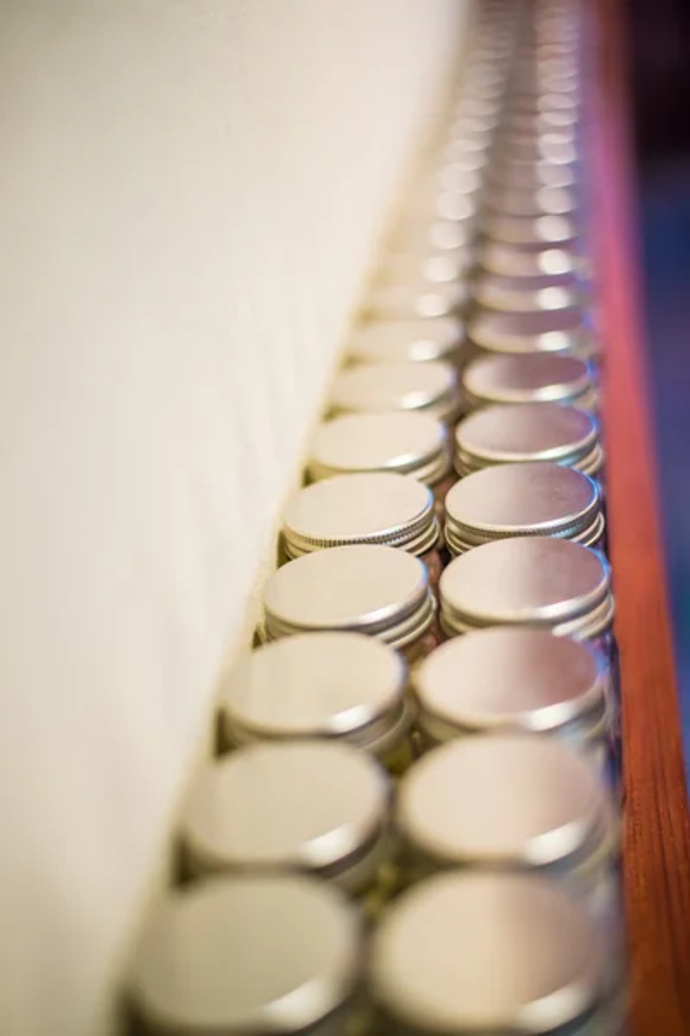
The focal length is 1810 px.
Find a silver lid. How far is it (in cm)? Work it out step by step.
Pixel: (487, 957)
Endpoints: (373, 955), (604, 957)
Span in pixels = √((604 - 373)² + (957 - 955)²) = 231 px
Real span ≈ 5.1 cm
Distance from the camera = focal length · real span / span in pixels = 1810 · 5.1 / 231 = 40.0 cm
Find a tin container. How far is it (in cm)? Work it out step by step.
Pixel: (513, 817)
Endpoints: (401, 783), (618, 848)
Span in pixels = √((618 - 401)² + (848 - 783)²) = 227 px
Real span ≈ 5.4 cm
Distance from the camera = focal length · real span / span in pixels = 1810 · 5.4 / 227 = 43.1 cm
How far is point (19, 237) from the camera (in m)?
0.395
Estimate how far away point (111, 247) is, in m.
0.450
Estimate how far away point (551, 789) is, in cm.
43.3
